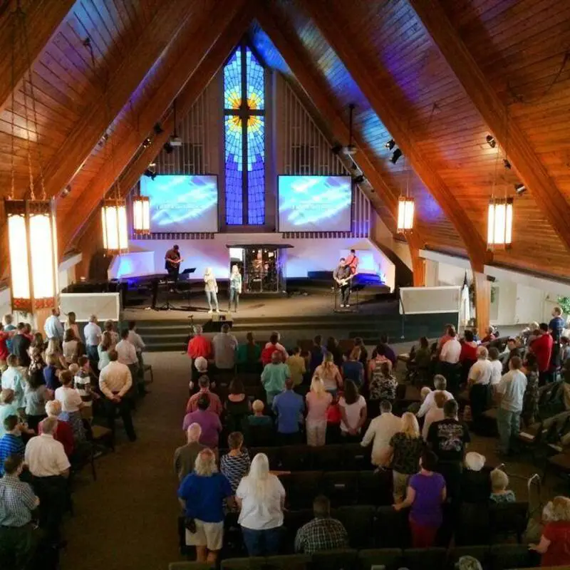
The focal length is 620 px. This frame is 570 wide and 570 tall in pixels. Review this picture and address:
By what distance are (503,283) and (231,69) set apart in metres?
10.2

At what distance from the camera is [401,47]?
9.77 m

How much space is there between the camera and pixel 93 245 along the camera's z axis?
17906 millimetres

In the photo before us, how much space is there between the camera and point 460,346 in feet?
32.5

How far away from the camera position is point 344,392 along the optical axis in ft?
22.6

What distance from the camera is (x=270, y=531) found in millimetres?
4906

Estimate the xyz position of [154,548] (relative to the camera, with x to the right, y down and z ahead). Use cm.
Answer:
(-124, 250, 590)

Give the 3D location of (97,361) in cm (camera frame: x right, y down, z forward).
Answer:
(-319, 130, 1054)

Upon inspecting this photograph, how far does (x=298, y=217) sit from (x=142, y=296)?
5125 millimetres

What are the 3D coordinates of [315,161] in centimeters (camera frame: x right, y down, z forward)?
(97, -387, 1942)

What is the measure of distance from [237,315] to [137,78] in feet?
22.4

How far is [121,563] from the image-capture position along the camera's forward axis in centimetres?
564

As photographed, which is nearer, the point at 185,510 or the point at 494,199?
the point at 185,510

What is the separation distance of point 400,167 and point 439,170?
6.17 ft

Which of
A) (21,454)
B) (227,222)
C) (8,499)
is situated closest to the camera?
(8,499)

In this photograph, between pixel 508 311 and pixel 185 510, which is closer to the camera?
pixel 185 510

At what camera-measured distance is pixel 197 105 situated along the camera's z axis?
18.7m

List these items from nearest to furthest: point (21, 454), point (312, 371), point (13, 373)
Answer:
point (21, 454)
point (13, 373)
point (312, 371)

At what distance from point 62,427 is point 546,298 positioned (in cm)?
1341

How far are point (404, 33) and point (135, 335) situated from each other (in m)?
6.26

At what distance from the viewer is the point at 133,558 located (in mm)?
5730

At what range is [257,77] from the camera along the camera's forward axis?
19.2 meters
